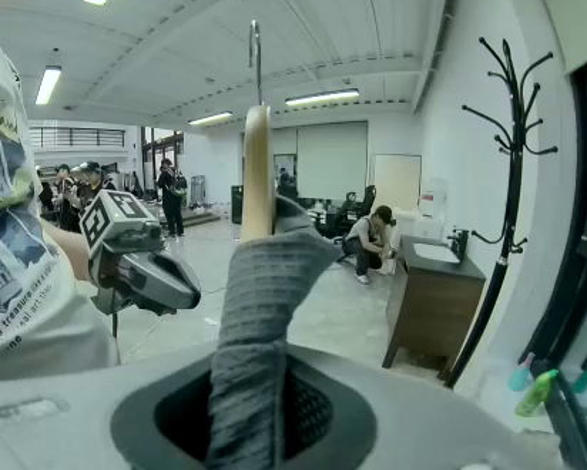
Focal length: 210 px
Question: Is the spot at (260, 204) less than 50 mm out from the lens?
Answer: no

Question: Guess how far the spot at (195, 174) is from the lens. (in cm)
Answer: 499.7 cm

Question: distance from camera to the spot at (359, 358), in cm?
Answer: 143.7 cm

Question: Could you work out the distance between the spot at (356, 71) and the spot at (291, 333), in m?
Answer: 3.361 m

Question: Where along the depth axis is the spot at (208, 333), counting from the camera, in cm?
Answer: 153.6 cm

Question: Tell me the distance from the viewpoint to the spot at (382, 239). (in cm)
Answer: 260.5 cm

